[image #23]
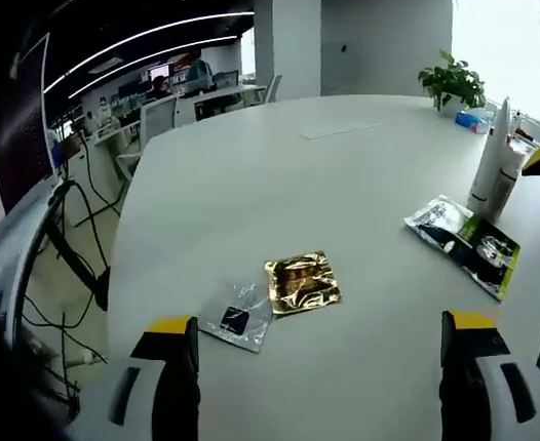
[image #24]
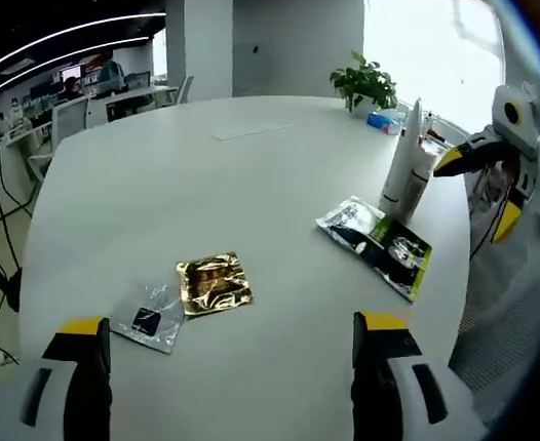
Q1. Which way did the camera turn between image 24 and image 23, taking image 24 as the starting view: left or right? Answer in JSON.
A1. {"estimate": "left"}

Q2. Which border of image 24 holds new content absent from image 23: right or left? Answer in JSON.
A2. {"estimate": "right"}

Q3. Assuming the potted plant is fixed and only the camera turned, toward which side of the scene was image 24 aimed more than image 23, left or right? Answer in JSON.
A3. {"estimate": "right"}

